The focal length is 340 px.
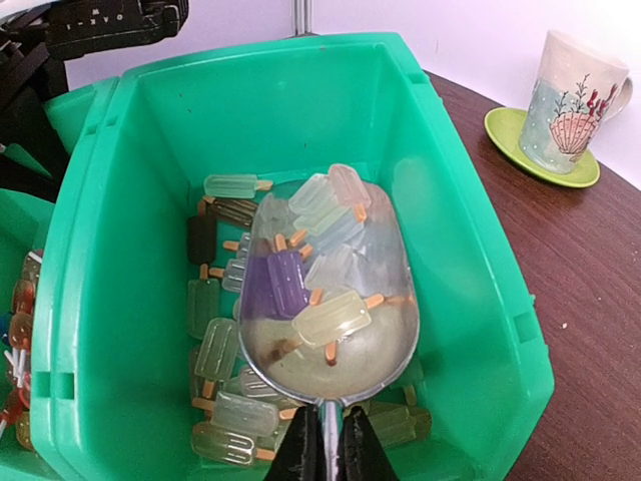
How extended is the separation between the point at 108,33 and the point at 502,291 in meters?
0.146

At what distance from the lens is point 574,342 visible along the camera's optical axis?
0.622 feet

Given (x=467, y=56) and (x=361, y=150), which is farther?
(x=467, y=56)

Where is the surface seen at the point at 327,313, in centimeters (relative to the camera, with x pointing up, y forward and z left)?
(-2.5, 11.3, 0.0)

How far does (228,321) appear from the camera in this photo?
13.7 cm

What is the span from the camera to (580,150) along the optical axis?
0.911ft

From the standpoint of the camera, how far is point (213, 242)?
15.7 cm

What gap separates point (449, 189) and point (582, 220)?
278 mm

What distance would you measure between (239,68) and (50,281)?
10.4cm

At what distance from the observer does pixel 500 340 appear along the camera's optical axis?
0.074m

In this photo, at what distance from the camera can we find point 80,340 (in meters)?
0.066

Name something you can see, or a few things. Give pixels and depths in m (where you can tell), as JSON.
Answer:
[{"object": "green saucer", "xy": [509, 134], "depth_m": 0.346}, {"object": "mug", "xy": [580, 95], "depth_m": 0.233}, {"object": "green bin", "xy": [121, 200], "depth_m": 0.098}, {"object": "clear scoop", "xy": [331, 291]}]

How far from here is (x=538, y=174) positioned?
286 mm

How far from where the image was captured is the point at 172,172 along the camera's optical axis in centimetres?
14.8

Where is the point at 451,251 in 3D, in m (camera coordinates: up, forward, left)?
(-0.004, 0.098, -0.038)

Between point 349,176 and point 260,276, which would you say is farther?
point 349,176

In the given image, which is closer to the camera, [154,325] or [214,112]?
[154,325]

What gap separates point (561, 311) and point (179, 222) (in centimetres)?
25.7
